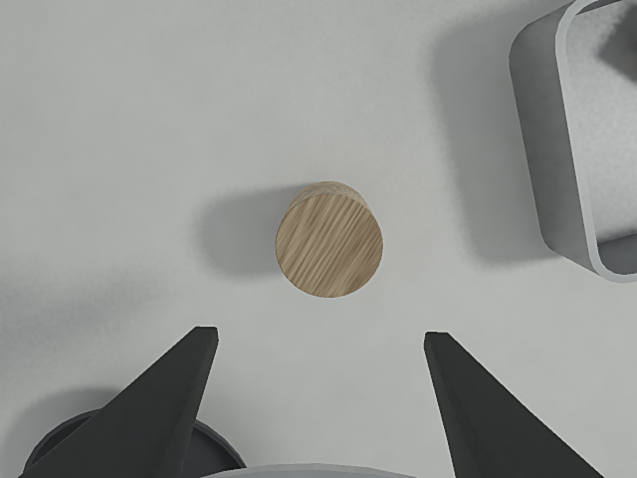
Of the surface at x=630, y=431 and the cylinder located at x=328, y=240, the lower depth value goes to the cylinder located at x=328, y=240.
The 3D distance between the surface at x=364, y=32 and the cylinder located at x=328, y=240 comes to 116 mm.
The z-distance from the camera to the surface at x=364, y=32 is 230 mm.
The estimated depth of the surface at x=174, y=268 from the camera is 265 mm.
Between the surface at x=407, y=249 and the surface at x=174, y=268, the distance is 143 mm.
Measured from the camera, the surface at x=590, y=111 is 235 mm away.
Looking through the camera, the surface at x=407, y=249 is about 259 mm away.
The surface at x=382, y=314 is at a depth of 270 mm.
